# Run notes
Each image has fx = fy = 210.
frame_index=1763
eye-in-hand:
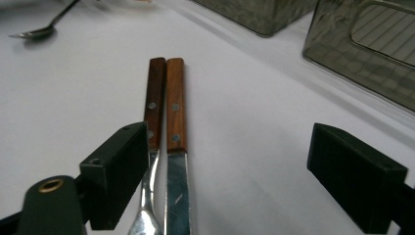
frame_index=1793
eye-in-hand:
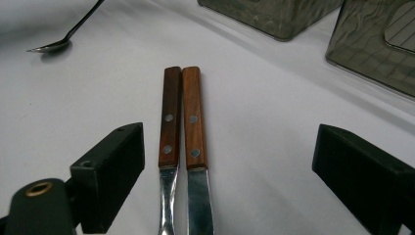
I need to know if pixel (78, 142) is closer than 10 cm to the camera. No
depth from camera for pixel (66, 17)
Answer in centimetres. 32.3 cm
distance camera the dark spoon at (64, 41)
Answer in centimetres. 26.2 cm
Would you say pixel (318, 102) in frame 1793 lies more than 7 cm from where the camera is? Yes
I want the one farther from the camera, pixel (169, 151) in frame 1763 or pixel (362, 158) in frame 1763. Pixel (169, 151) in frame 1763
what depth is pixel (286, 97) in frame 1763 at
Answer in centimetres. 17.1 cm
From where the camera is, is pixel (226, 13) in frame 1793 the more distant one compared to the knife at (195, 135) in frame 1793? Yes
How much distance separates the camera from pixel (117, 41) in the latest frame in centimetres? 25.6 cm
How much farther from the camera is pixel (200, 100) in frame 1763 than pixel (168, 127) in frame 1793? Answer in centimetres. 2.5 cm
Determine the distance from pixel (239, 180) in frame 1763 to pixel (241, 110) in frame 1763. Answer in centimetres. 5.6 cm
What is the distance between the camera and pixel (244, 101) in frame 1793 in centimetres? 16.9 cm
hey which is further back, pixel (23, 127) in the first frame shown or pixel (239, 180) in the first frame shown Pixel (23, 127) in the first frame shown
